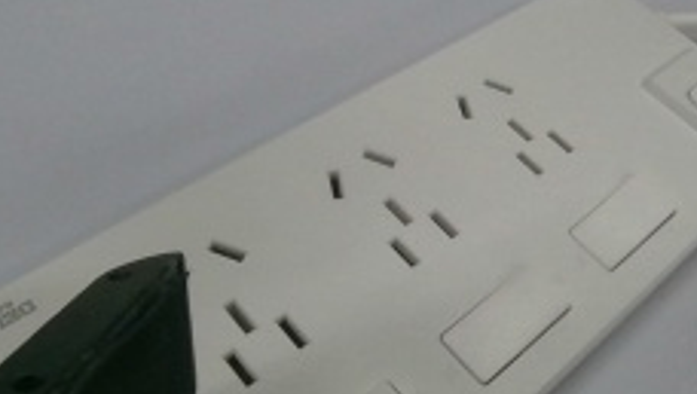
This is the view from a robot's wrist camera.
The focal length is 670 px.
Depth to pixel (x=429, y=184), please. Maybe 15.9 cm.
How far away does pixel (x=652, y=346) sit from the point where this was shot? It's about 16.8 cm away.
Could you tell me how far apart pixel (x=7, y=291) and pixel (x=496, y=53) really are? About 13.6 cm, straight-line.
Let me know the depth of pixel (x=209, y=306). About 13.5 cm.
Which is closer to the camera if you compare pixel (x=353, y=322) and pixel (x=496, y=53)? Pixel (x=353, y=322) is nearer.
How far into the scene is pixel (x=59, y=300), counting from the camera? About 13.2 cm.
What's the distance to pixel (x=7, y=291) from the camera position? The depth is 13.2 cm.
